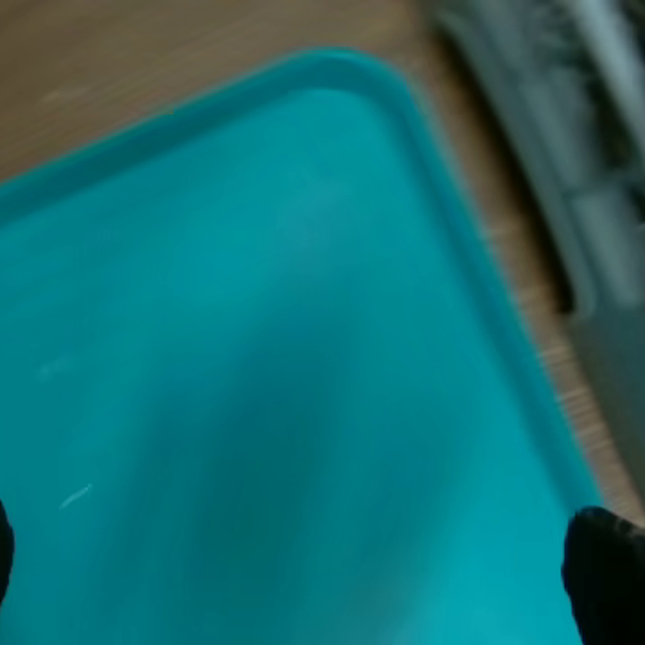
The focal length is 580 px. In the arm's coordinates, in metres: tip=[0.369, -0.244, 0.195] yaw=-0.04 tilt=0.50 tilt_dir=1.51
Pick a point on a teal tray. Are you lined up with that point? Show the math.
Teal tray: pixel (187, 346)
Going straight down, the gripper lands at: (283, 411)
Error right in the picture: about -0.047 m
Error up in the picture: about 0.031 m
Picture right, in the arm's axes = (cos(yaw), sin(yaw)) = (cos(-0.04), sin(-0.04)) = (0.999, -0.040)
Picture up, in the arm's axes = (-sin(yaw), cos(yaw)) = (0.040, 0.999)
Move = error right * picture right + error up * picture up = -0.047 * (0.999, -0.040) + 0.031 * (0.040, 0.999) = (-0.046, 0.033) m
New position = tip + move = (0.369, -0.244) + (-0.046, 0.033) = (0.323, -0.211) m
Length of the move = sqrt((-0.046)^2 + 0.033^2) = 0.057 m
Lined up (within 0.02 m)? 0.057 >= 0.02, so no
